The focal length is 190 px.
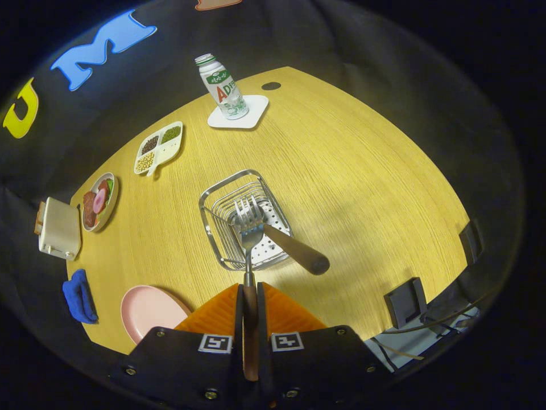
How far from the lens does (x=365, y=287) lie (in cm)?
18.7

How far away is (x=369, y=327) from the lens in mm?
158

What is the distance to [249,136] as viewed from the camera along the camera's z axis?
1.109 feet

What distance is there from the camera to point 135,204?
0.330 meters

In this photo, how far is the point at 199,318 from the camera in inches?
3.18

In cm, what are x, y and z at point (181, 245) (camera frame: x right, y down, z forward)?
(-14.5, 7.3, 26.6)

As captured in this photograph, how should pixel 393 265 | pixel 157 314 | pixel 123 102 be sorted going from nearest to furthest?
pixel 393 265 < pixel 157 314 < pixel 123 102

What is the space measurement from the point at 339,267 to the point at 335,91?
45.0cm

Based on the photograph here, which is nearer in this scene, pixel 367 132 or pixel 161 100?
pixel 367 132

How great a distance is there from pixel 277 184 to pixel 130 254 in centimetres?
32.0

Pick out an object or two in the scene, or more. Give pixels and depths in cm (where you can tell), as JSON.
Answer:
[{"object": "wire cutlery holder", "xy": [246, 219]}, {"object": "spoon", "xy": [294, 247]}, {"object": "pink plate", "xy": [149, 310], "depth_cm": 21.6}]

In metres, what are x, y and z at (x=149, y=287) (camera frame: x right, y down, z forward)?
(-0.194, 0.151, 0.222)

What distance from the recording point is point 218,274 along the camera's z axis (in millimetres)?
235

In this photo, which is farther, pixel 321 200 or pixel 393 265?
pixel 321 200

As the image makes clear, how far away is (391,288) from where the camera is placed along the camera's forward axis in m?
0.175

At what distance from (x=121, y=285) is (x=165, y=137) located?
41.4 centimetres

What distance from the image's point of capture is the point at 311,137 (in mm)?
308

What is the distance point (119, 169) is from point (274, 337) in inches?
24.01
